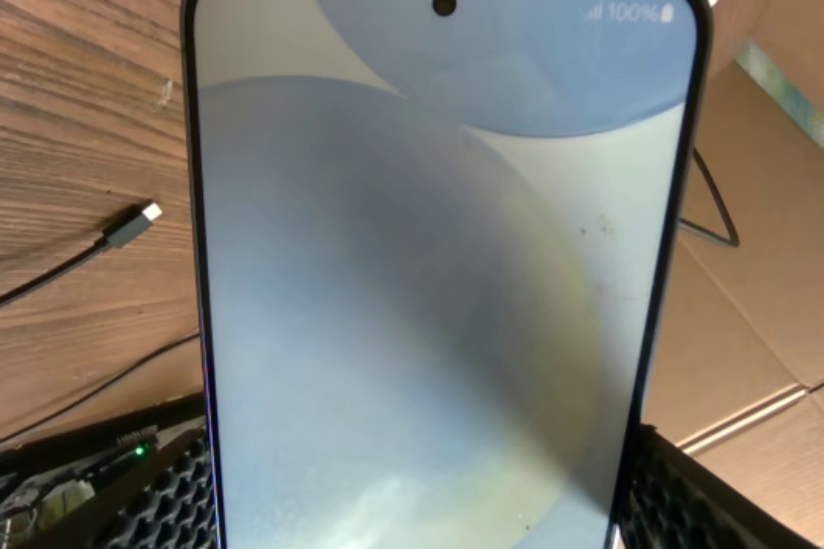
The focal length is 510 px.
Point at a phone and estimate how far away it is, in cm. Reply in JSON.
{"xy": [441, 140], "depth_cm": 7.5}
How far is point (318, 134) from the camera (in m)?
0.075
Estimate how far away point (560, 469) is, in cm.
9.0
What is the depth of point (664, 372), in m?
0.795
